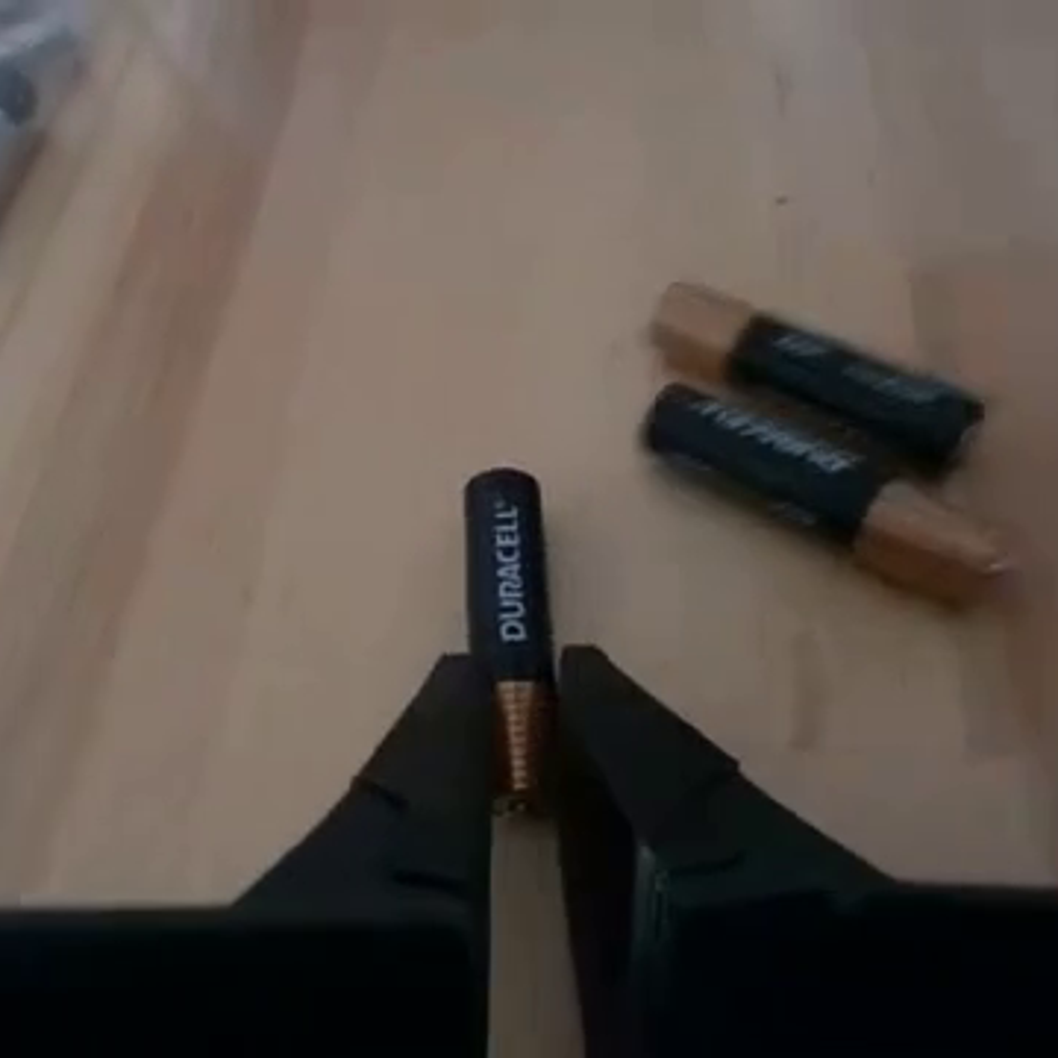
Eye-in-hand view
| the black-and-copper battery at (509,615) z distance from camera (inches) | 4.3 |
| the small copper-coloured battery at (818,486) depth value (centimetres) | 11.0 |
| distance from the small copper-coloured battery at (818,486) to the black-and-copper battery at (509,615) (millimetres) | 39 |
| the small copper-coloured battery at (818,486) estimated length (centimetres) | 4.2 |
